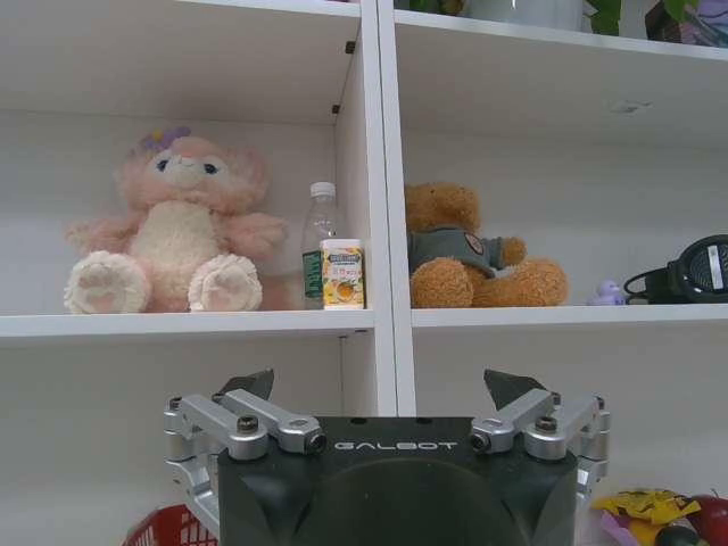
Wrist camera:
Which of these is closer to the viewer: the point at <46, 473> or the point at <355, 245>?
(1) the point at <355, 245>
(2) the point at <46, 473>
1
Camera-to-point at <175, 379> range?
(1) 0.611 meters
(2) 0.102 meters
(3) 0.186 meters
(4) 0.337 meters
1
What's the z-distance of the point at <308, 117> from the camera?
(1) 0.355 meters
(2) 1.363 meters
(3) 0.696 meters
3
Which of the point at <372, 189> or the point at <678, 295> is the shorter distance from the camera?
(1) the point at <678, 295>
(2) the point at <372, 189>
2
Say how far the point at <288, 131> is from the point at <678, 295>.
(1) 0.629 meters
(2) 1.147 meters
1
